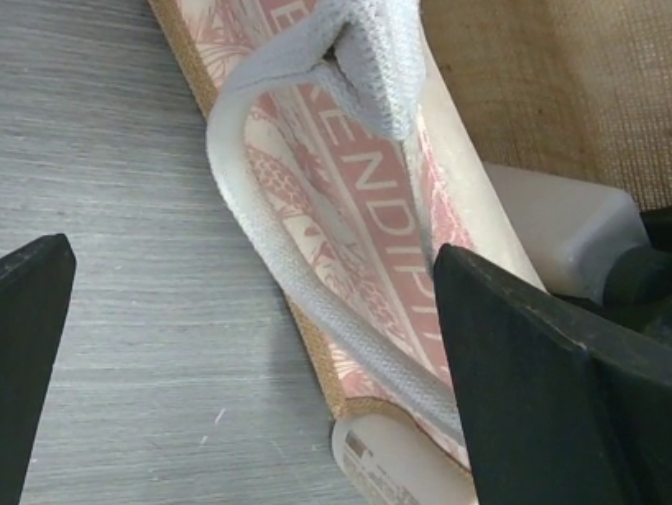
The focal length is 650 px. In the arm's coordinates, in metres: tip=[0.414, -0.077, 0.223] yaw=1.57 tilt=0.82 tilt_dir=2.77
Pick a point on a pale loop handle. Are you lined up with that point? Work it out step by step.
Pale loop handle: at (357, 45)
Going straight down, the gripper lands at: (114, 159)
Offset right in the picture: about 0.010 m
Offset up in the picture: about 0.046 m
Picture right, in the arm's axes = (cos(yaw), sin(yaw)) = (cos(1.57), sin(1.57)) = (0.001, 1.000)
Picture up, in the arm's axes = (-sin(yaw), cos(yaw)) = (-1.000, 0.001)
Move = offset right * picture right + offset up * picture up = 0.010 * (0.001, 1.000) + 0.046 * (-1.000, 0.001) = (-0.046, 0.010) m
Goal = tip + move = (0.414, -0.077) + (-0.046, 0.010) = (0.368, -0.067) m
Length of the move = sqrt((-0.046)^2 + 0.010^2) = 0.047 m
Lined up (within 0.02 m)? 0.047 >= 0.02, so no
